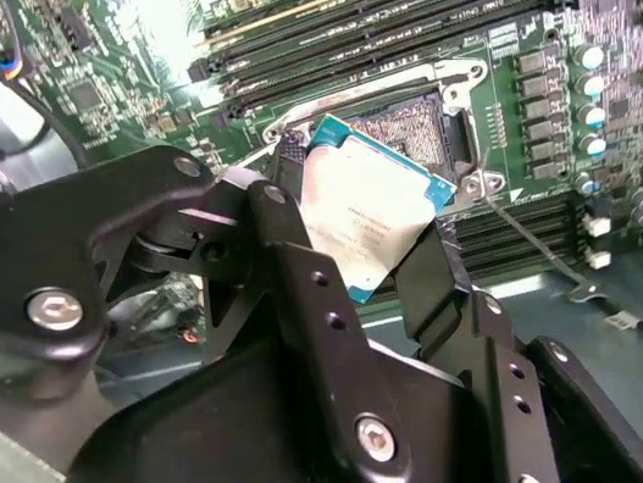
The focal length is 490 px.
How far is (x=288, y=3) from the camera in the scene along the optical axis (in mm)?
194

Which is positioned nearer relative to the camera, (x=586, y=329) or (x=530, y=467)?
(x=530, y=467)

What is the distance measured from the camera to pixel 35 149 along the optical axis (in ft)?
0.81

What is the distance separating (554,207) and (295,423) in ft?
0.70

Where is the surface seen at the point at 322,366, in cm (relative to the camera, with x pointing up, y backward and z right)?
(-1.8, -6.8, 0.0)

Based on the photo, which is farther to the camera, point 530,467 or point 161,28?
point 161,28

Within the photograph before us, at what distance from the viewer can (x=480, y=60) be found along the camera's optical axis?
0.668ft

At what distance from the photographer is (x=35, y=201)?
0.07 meters

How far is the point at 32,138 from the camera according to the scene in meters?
0.24

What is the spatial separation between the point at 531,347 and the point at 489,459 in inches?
1.97

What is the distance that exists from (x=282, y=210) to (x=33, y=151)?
204 mm

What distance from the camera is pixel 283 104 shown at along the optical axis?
217 mm

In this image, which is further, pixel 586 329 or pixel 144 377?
pixel 144 377

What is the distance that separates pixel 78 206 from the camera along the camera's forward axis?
7.9cm

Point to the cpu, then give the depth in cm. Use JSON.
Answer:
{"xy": [366, 228], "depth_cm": 14.8}

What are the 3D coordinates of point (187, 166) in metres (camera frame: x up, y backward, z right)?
(0.016, -0.103, -0.029)

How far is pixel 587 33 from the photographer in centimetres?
19.8

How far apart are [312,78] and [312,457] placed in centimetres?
17.6
